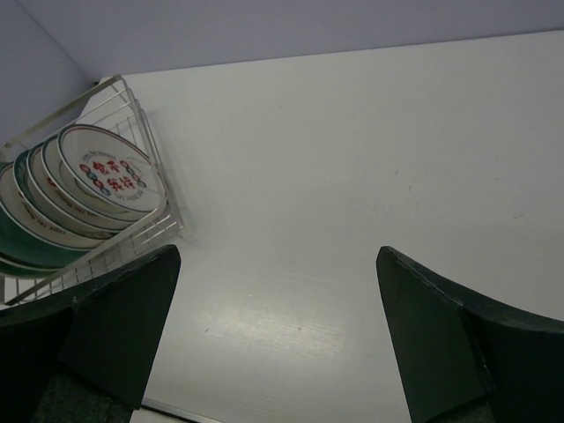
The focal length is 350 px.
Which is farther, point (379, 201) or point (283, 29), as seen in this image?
point (283, 29)

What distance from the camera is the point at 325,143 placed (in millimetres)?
619

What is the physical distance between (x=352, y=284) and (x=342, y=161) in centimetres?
21.2

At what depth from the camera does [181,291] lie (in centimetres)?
56.6

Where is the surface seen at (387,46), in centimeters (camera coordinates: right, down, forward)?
(19.7, -32.9, 69.4)

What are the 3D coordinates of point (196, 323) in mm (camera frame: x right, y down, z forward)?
(-144, 177, 531)

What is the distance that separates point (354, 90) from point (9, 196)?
0.592 m

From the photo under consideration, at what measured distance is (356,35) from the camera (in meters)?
0.693

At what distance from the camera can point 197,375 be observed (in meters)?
0.494

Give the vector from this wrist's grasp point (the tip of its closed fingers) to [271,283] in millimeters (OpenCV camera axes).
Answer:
(-21, 94, 377)

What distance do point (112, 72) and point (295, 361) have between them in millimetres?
901

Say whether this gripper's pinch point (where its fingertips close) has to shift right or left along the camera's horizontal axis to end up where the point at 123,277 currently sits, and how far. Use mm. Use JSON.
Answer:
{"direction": "left", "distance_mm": 44}

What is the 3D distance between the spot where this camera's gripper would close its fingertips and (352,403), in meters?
0.361

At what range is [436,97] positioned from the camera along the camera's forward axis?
0.596m

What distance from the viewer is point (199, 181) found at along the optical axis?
0.664 m

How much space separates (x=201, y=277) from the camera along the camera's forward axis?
1.856 ft

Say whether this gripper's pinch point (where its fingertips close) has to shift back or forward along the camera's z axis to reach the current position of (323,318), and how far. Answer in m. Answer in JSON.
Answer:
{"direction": "forward", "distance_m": 0.331}

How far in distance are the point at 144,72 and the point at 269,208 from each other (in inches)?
23.29

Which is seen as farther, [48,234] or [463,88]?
[463,88]

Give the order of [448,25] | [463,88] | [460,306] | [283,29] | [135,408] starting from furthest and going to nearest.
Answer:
[283,29], [448,25], [463,88], [135,408], [460,306]

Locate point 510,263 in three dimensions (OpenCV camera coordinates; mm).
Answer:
(285, 71, 442)

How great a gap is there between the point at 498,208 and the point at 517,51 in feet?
1.027

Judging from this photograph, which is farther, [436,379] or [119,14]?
[119,14]

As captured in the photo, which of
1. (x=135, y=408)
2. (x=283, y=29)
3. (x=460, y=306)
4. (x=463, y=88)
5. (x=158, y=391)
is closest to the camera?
(x=460, y=306)

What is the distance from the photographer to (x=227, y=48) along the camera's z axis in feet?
2.584

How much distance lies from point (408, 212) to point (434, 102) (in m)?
0.217

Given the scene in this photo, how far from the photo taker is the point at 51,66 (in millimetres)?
875
